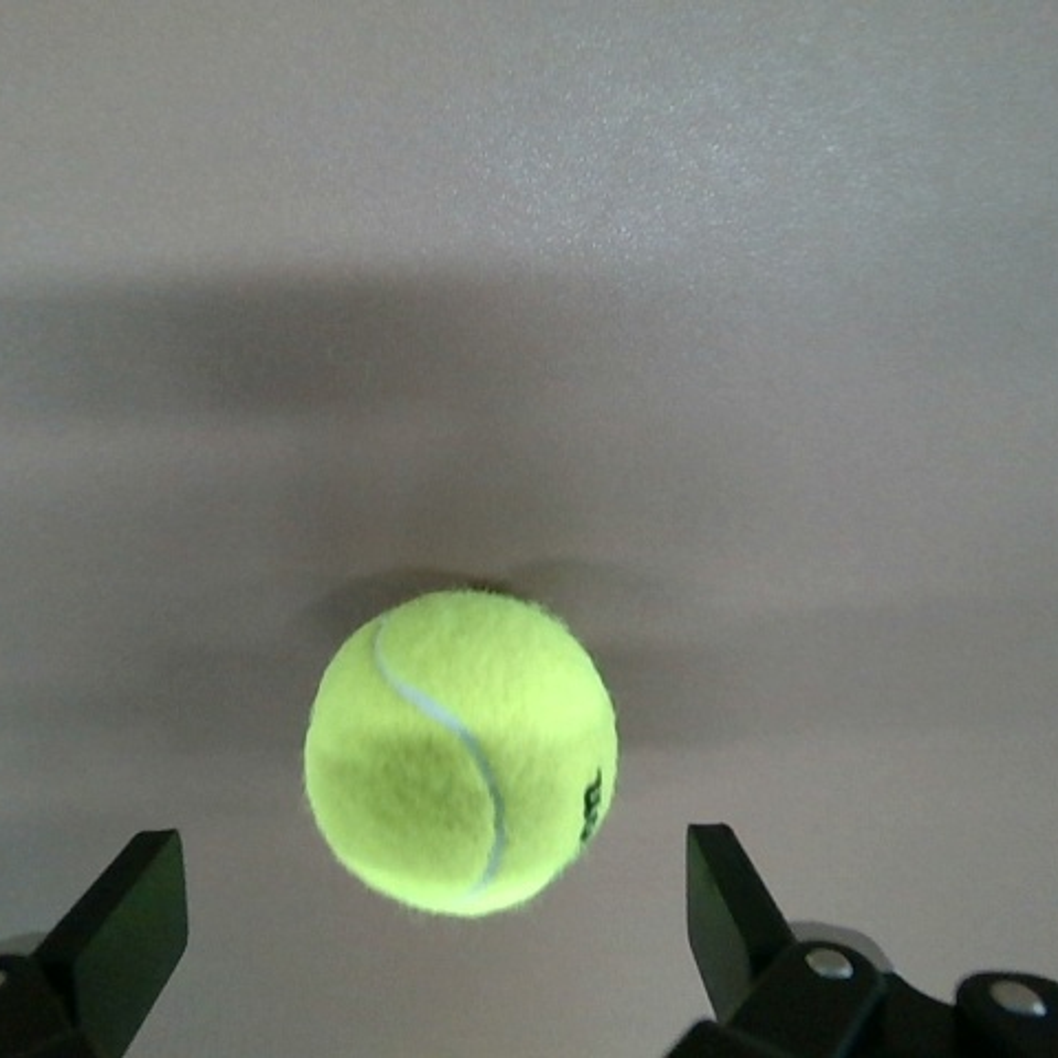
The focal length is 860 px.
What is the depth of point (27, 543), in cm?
20.5
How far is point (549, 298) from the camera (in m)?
0.19
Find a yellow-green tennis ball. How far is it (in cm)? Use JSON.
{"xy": [459, 739], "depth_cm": 16.2}
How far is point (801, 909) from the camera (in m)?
0.24
